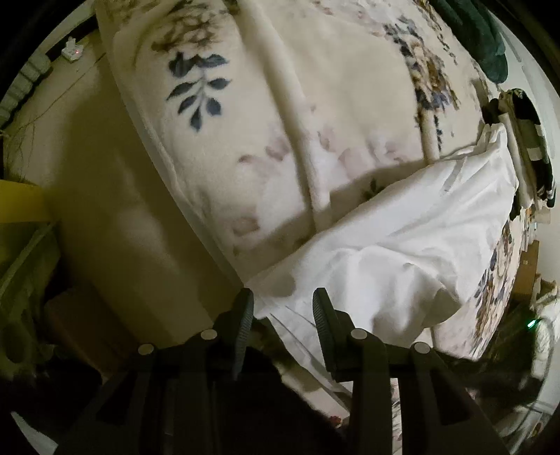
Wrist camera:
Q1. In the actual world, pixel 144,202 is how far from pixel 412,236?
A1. 0.633 meters.

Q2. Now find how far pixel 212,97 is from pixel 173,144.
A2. 0.053 meters.

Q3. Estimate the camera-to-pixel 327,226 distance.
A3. 0.175 meters.

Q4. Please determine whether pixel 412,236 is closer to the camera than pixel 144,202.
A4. Yes.

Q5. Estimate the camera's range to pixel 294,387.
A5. 0.693 meters.

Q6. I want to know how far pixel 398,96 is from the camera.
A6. 0.166 meters.

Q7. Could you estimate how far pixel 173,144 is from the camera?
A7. 0.158 meters.

